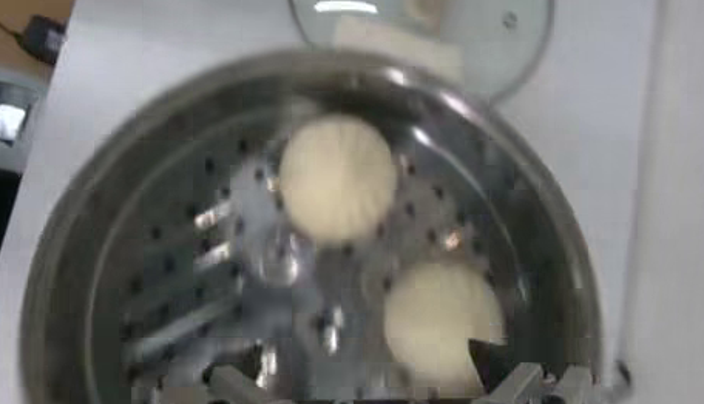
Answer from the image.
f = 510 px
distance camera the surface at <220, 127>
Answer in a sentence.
The distance between the lens and the surface at <220, 127> is 336 mm.
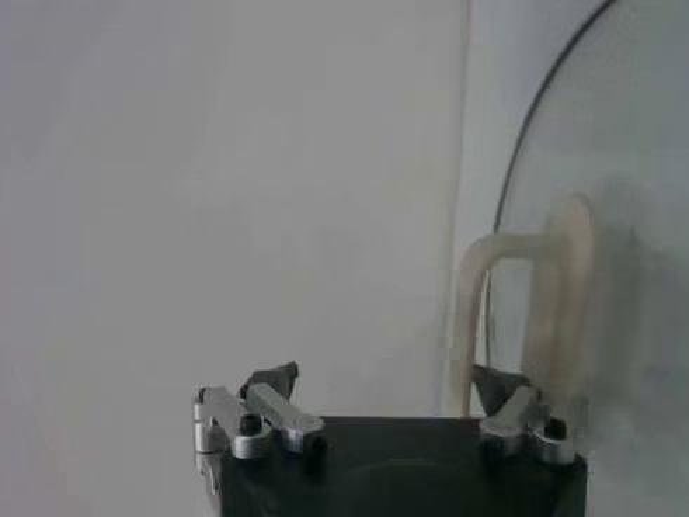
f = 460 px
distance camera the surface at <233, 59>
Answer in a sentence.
The distance between the lens and the surface at <233, 59> is 395 mm.
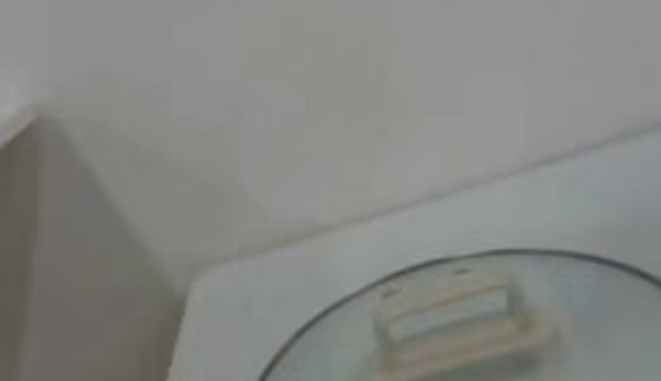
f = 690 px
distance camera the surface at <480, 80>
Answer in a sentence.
The distance between the lens and the surface at <480, 80> is 607 mm.
